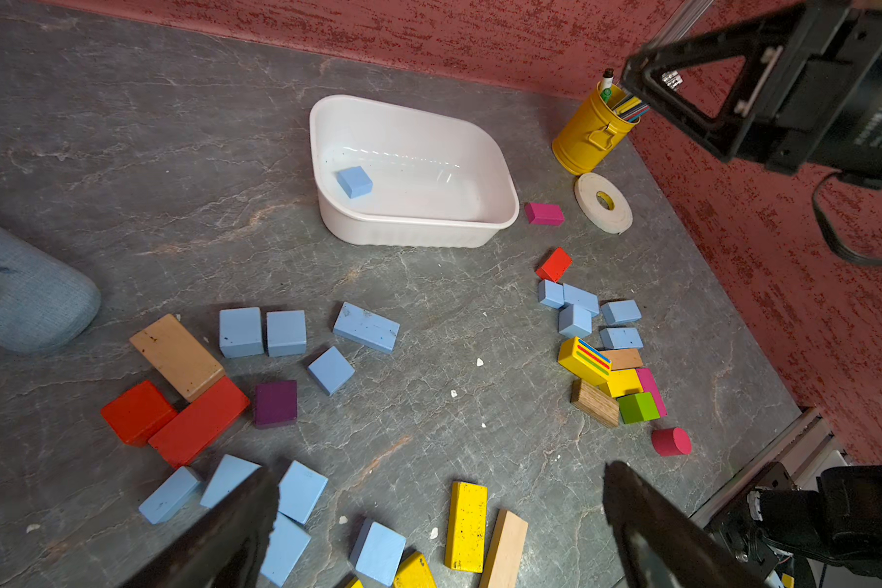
forward reach from fingertips to the purple block at [275, 396] ... 5 inches
left/right shift for the wood block at [164, 340] ... 8 inches left
lateral correction for the purple block at [275, 396] ... left
